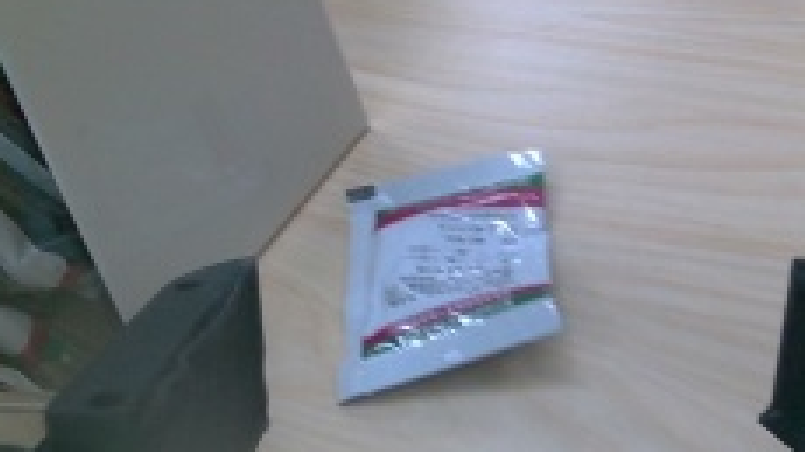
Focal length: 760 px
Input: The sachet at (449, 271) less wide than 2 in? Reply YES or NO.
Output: NO
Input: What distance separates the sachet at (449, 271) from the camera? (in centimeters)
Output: 23.5 cm
